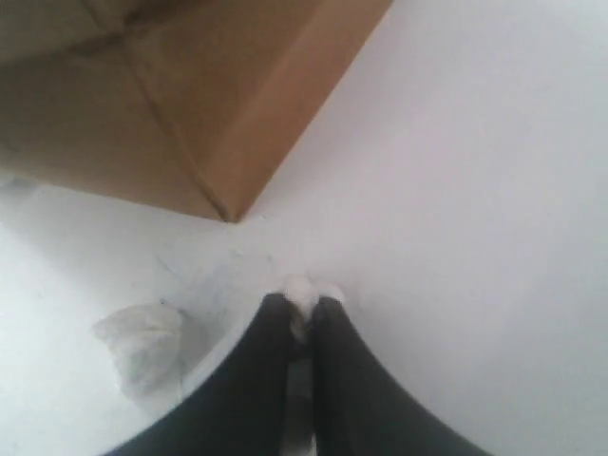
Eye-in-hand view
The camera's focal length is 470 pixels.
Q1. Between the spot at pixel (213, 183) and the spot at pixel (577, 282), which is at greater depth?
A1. The spot at pixel (577, 282) is further away.

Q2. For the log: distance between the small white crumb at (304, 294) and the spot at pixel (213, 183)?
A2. ~0.038 m

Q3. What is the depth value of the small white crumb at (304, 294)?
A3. Roughly 0.125 m from the viewpoint.

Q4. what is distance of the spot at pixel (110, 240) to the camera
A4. It's 0.139 m away.

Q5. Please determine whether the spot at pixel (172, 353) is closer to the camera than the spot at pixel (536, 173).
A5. Yes.

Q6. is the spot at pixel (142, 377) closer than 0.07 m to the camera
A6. No.

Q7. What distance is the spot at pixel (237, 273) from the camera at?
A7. That's 0.136 m.

